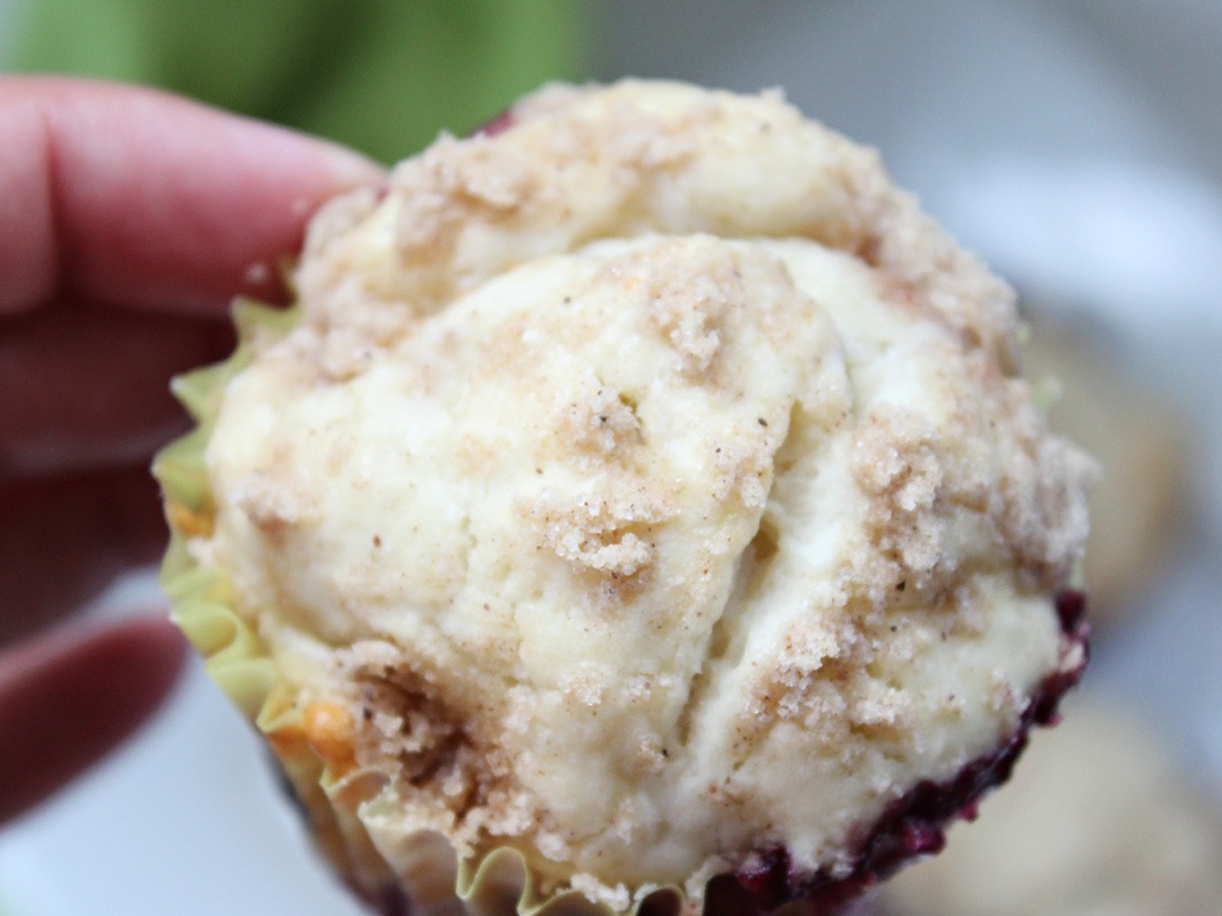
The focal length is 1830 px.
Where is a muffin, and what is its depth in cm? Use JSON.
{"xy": [633, 525], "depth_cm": 12.8}
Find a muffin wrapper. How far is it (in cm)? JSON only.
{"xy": [501, 870], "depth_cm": 13.7}
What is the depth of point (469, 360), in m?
0.139
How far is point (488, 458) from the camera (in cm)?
13.2
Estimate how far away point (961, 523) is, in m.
0.134
